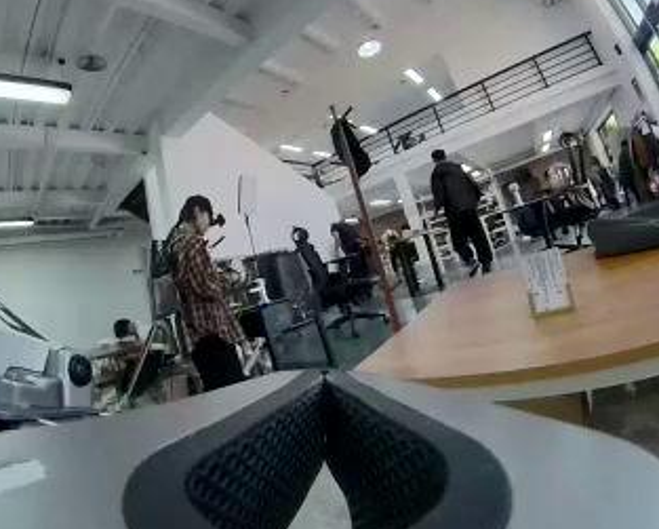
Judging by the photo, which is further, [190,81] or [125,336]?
[125,336]

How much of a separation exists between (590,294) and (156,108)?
3.45 metres

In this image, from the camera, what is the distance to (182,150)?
300.6 cm

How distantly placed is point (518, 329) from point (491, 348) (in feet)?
0.32

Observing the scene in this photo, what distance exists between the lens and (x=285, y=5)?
1678mm

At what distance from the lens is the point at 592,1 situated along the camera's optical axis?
345.2cm

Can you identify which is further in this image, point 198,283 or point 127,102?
point 127,102

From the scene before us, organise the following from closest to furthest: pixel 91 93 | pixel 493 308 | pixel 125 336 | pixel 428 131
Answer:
pixel 493 308
pixel 91 93
pixel 125 336
pixel 428 131

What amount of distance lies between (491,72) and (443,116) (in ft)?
4.83

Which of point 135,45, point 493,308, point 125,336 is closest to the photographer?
point 493,308

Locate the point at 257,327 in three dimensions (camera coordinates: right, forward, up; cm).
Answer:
(-39.8, 177.9, -35.9)

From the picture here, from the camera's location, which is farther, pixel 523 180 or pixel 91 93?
pixel 523 180

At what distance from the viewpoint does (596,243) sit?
0.91 metres

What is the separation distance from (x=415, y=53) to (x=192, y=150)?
18.127ft

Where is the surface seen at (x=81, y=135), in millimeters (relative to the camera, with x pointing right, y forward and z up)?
(-2493, 2517, 1190)

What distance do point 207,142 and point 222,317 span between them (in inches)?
99.33

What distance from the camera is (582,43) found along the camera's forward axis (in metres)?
4.42

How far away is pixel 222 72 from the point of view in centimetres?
213.0

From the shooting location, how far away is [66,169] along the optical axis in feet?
10.20

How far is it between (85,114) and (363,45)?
17.360ft

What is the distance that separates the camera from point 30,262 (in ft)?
11.58

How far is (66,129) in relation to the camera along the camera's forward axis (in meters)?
2.39

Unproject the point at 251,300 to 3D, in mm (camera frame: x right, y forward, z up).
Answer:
(-592, 2420, -281)
